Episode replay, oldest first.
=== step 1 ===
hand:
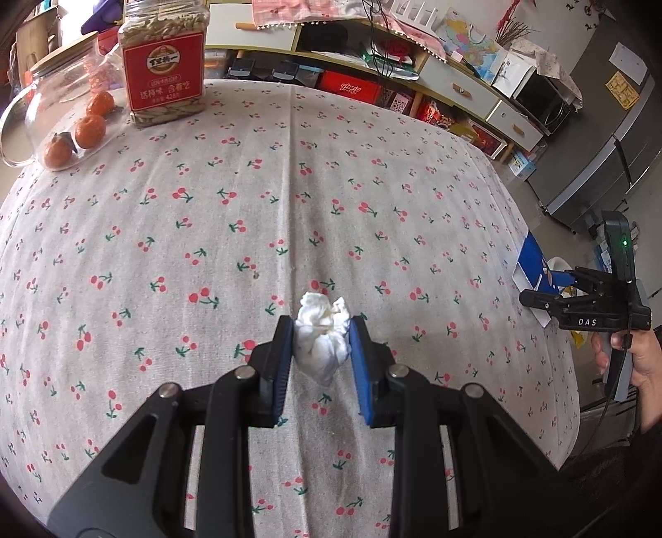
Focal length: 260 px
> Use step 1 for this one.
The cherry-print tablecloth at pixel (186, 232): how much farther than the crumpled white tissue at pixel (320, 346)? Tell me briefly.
Roughly 2.1 inches farther from the camera.
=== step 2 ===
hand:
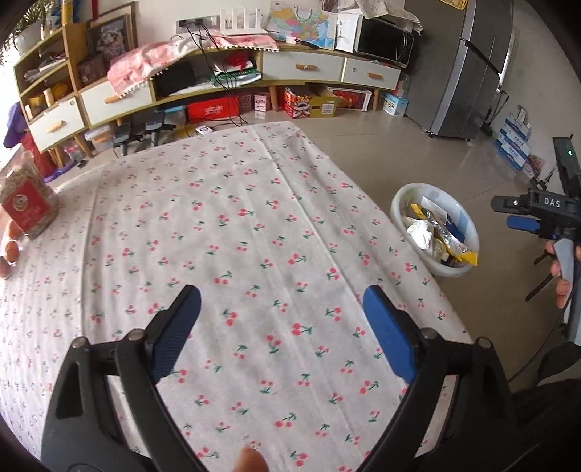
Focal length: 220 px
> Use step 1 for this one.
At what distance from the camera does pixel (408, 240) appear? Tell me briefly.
About 8.5 inches.
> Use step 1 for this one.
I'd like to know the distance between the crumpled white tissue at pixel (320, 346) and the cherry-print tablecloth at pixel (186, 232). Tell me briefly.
Approximately 4.7 inches.
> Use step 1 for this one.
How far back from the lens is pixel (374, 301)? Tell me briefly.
About 6.9 inches.
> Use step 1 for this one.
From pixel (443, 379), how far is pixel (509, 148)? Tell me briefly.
About 67.0 inches.
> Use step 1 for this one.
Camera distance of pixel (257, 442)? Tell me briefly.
It's 4.3 inches away.
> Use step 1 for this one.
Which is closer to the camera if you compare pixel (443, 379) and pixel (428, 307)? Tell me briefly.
Pixel (443, 379), it seems.
